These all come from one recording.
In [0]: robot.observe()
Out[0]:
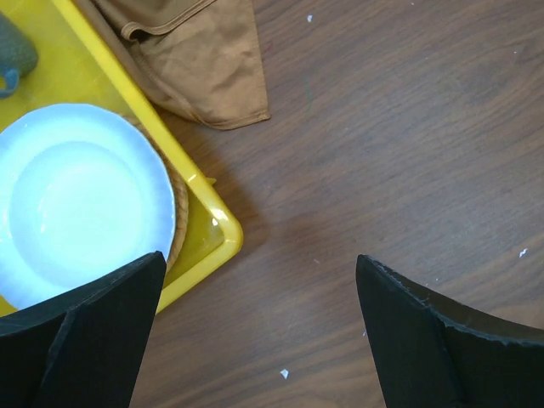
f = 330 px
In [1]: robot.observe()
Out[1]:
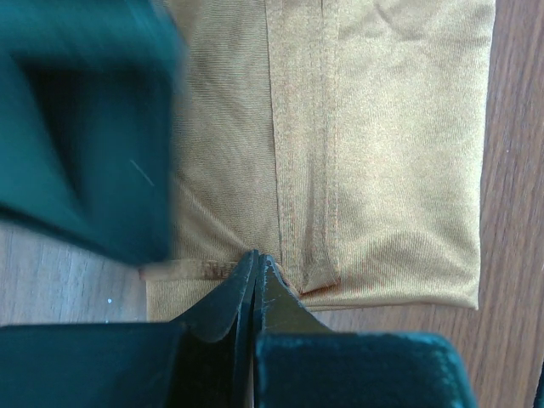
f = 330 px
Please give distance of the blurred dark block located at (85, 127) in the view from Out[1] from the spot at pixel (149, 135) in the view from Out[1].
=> 1.3 cm
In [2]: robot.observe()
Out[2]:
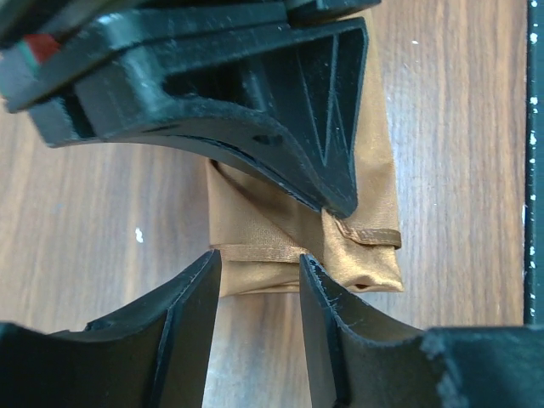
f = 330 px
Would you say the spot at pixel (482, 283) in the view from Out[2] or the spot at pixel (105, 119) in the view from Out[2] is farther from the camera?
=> the spot at pixel (482, 283) in the view from Out[2]
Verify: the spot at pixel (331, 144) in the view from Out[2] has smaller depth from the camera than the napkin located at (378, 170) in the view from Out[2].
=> yes
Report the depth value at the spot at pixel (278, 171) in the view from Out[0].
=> 29.9 cm
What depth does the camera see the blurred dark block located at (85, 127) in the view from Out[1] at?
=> 7.1 cm
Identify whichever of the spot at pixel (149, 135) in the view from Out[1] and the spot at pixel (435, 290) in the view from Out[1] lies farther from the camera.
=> the spot at pixel (435, 290) in the view from Out[1]
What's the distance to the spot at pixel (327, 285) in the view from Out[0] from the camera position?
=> 29.6 cm
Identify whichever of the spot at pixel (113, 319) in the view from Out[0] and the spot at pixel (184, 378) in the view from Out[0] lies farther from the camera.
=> the spot at pixel (184, 378) in the view from Out[0]
